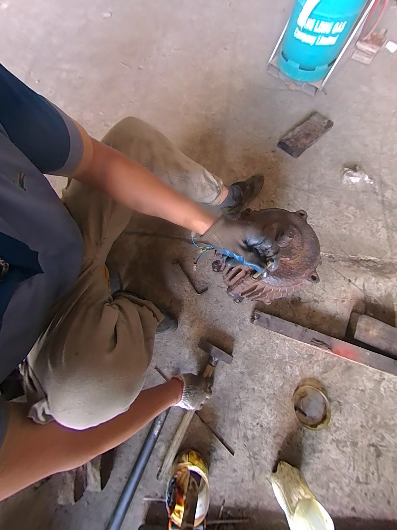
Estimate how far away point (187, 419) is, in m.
0.532
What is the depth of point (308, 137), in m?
0.865
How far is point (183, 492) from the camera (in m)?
0.439
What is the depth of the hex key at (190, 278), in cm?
69.2
